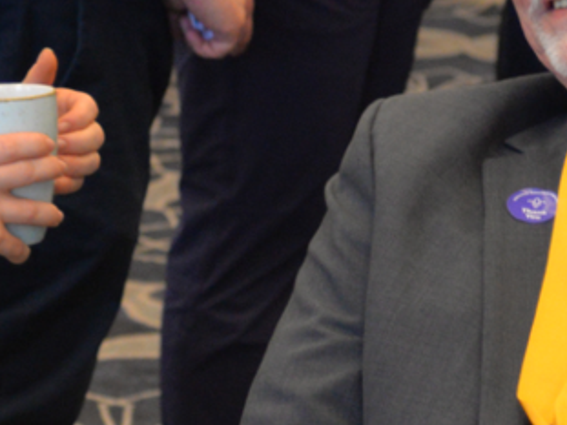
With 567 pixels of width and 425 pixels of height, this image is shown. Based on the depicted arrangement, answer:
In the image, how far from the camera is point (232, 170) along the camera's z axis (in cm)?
237

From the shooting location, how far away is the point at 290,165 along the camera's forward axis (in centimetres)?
235

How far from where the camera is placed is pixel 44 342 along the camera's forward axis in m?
2.06

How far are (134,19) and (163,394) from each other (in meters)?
0.68

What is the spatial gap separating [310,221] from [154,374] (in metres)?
0.97

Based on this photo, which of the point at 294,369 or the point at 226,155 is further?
the point at 226,155

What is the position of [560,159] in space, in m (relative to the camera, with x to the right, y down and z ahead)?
(0.28, -0.05, 1.51)

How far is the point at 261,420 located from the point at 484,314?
238mm

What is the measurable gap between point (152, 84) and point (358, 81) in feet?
1.31

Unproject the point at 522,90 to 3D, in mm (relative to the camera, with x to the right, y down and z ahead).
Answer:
(252, -129, 1579)

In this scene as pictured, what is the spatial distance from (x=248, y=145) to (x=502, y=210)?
0.93 metres

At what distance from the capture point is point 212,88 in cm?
235

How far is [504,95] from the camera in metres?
1.56

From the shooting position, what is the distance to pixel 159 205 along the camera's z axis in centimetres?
425

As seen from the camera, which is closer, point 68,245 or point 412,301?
point 412,301

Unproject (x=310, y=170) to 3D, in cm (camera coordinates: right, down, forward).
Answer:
(4, -7, 236)

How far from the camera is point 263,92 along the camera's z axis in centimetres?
234

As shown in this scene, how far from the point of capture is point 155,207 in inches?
167

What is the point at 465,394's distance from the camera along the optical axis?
4.52 feet

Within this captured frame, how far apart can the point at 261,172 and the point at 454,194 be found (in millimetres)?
892
